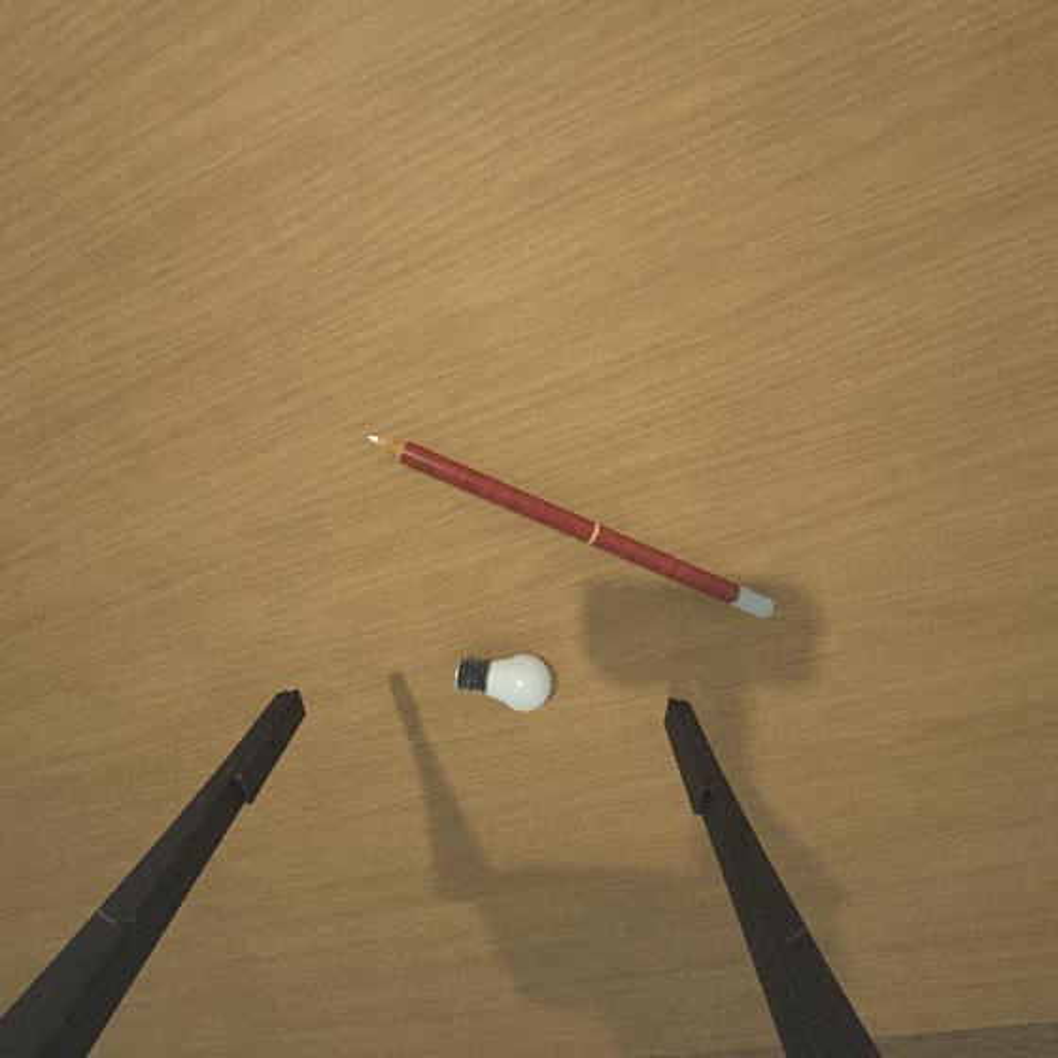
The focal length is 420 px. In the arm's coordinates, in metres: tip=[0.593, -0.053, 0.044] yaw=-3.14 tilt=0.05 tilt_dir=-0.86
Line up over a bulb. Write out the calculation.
Bulb: at (507, 681)
Spot straight below the gripper: (501, 612)
Offset right in the image ≈ 0.003 m
Offset up in the image ≈ -0.017 m
Image right, in the arm's axes = (cos(yaw), sin(yaw)) = (cos(-3.14), sin(-3.14)) = (-1.000, -0.002)
Image up, in the arm's axes = (-sin(yaw), cos(yaw)) = (0.002, -1.000)
Move = offset right · image right + offset up · image up = 0.003 · (-1.000, -0.002) + (-0.017) · (0.002, -1.000) = (-0.003, 0.017) m
Goal = tip + move = (0.593, -0.053) + (-0.003, 0.017) = (0.590, -0.036) m
Distance to move = √((-0.003)² + 0.017²) = 0.017 m
Lined up before the move (within 0.02 m)? 0.017 < 0.02, so yes
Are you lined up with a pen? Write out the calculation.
Pen: at (575, 526)
Spot straight below the gripper: (501, 612)
Offset right in the image ≈ 0.024 m
Offset up in the image ≈ 0.039 m
Image right, in the arm's axes = (cos(yaw), sin(yaw)) = (cos(-3.14), sin(-3.14)) = (-1.000, -0.002)
Image up, in the arm's axes = (-sin(yaw), cos(yaw)) = (0.002, -1.000)
Move = offset right · image right + offset up · image up = 0.024 · (-1.000, -0.002) + 0.039 · (0.002, -1.000) = (-0.024, -0.039) m
Goal = tip + move = (0.593, -0.053) + (-0.024, -0.039) = (0.569, -0.092) m
Distance to move = √((-0.024)² + (-0.039)²) = 0.046 m
Lined up (within 0.02 m)? 0.046 ≥ 0.02, so no
